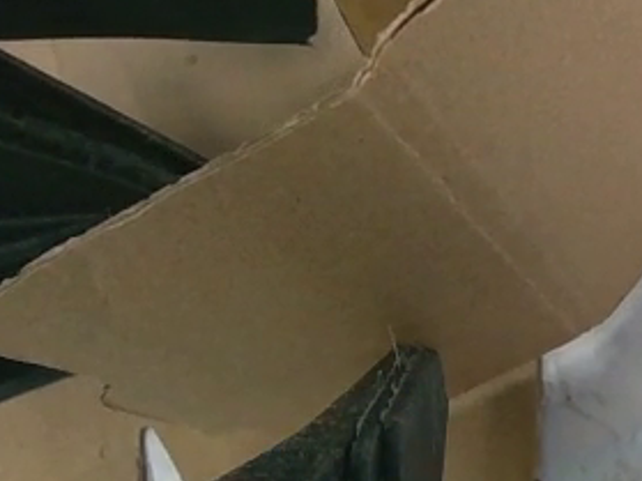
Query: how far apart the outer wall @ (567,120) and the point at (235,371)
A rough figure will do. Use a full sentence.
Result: As the crow flies, the outer wall @ (567,120) to the point at (235,371) is 5 cm.
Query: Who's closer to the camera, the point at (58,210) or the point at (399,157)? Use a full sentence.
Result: Of the point at (58,210) and the point at (399,157), nearest the camera position is the point at (399,157).
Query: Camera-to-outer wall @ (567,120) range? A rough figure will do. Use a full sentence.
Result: The camera is separated from the outer wall @ (567,120) by 12 cm.
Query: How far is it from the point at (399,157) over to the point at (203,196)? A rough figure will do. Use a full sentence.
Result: A straight line from the point at (399,157) to the point at (203,196) would be 2 cm long.
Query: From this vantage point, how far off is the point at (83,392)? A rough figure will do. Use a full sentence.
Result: The distance between the lens and the point at (83,392) is 23 cm.
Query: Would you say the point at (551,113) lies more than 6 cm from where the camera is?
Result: yep
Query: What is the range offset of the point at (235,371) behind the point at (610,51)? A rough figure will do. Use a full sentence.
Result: The depth gap between the point at (610,51) and the farther point at (235,371) is 2 cm.
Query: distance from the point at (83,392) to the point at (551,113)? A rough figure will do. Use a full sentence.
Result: The vector from the point at (83,392) to the point at (551,113) has a length of 14 cm.
